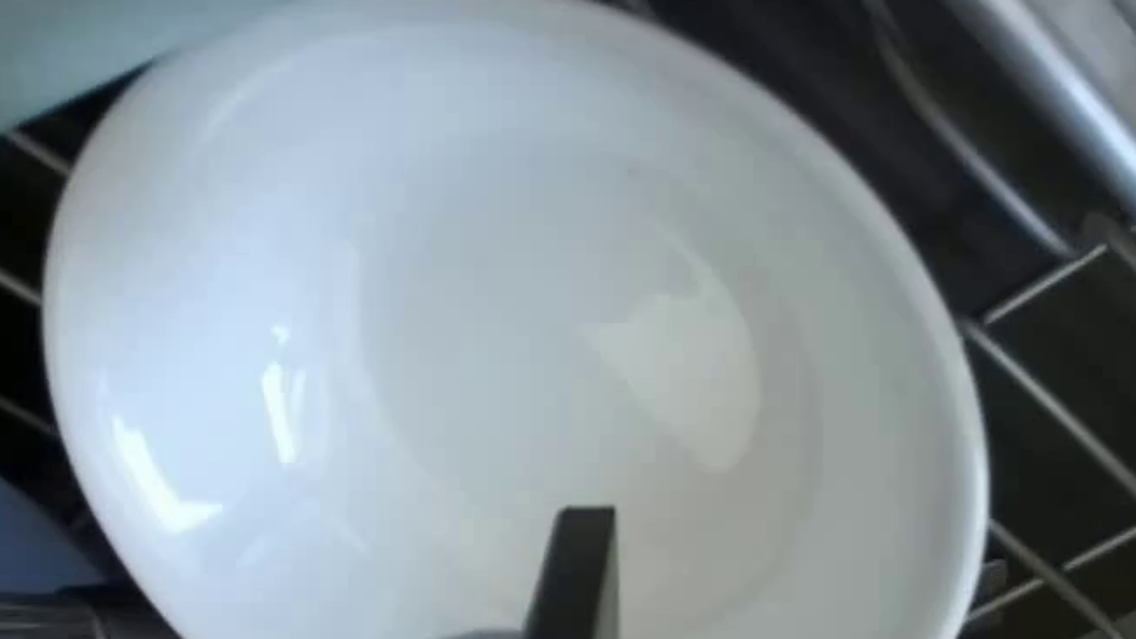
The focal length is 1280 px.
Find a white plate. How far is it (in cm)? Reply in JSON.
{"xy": [504, 287], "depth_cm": 21.1}
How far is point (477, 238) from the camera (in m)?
0.204
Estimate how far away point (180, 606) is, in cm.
20.7
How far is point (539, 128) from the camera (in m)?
0.183
